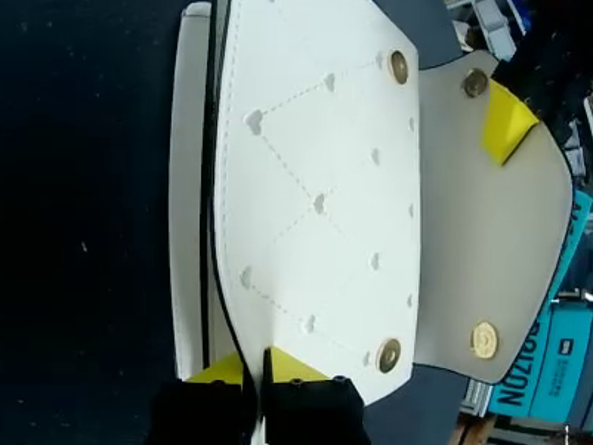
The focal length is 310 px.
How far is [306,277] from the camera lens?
4.57 inches

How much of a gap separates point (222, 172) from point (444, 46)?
0.494 metres

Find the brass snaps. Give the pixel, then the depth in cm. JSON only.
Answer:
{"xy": [400, 64], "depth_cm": 15.6}

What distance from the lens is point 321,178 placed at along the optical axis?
0.118 meters

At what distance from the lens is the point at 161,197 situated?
4.49 inches

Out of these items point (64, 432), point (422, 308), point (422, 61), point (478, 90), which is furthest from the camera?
point (422, 61)

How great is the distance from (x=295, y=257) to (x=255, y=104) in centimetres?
5.5

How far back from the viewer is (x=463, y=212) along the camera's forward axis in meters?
0.156

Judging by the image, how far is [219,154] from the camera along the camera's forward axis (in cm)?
8.6

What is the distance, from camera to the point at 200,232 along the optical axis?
0.398 feet

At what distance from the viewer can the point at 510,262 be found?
0.434 feet

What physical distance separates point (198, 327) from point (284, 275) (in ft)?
0.143

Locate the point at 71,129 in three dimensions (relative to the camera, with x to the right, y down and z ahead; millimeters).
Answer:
(-81, -35, 89)

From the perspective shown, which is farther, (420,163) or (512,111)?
(420,163)

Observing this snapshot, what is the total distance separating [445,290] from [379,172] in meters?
0.081

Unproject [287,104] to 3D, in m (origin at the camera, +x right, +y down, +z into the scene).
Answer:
(-0.002, -0.041, 0.103)

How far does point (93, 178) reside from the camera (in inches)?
3.75

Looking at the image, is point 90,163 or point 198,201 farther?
point 198,201
